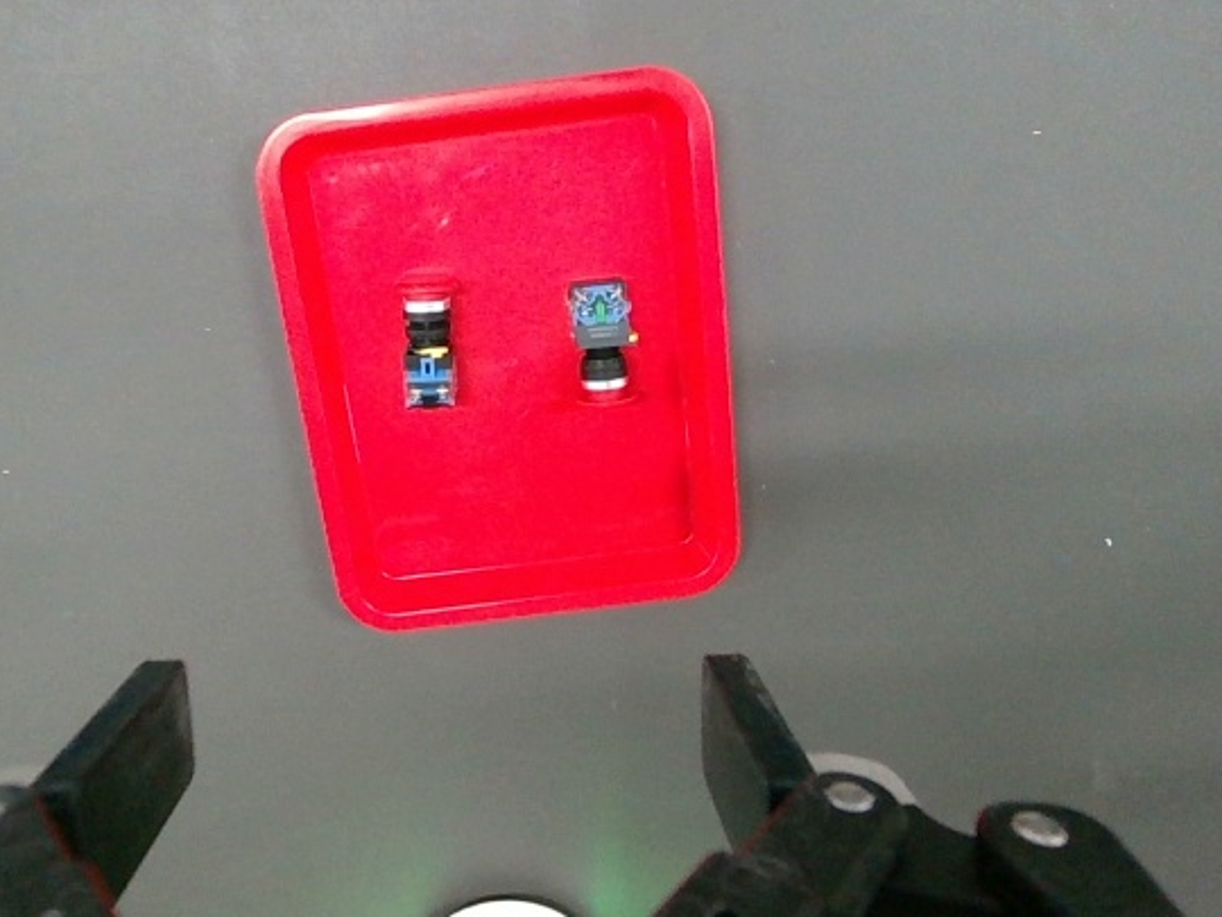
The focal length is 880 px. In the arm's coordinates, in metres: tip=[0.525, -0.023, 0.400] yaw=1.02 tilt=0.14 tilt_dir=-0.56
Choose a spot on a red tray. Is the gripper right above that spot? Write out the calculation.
Red tray: at (501, 485)
Where the gripper would land: (489, 337)
Error right in the picture ≈ 0.006 m
Error up in the picture ≈ -0.102 m
Picture right, in the arm's axes = (cos(yaw), sin(yaw)) = (cos(1.02), sin(1.02)) = (0.523, 0.852)
Picture up, in the arm's axes = (-sin(yaw), cos(yaw)) = (-0.852, 0.523)
Move = error right × picture right + error up × picture up = 0.006 × (0.523, 0.852) + (-0.102) × (-0.852, 0.523) = (0.090, -0.048) m
New position = tip + move = (0.525, -0.023) + (0.090, -0.048) = (0.615, -0.071) m
Distance to move = √(0.090² + (-0.048)²) = 0.102 m
Lined up (within 0.02 m)? 0.102 ≥ 0.02, so no
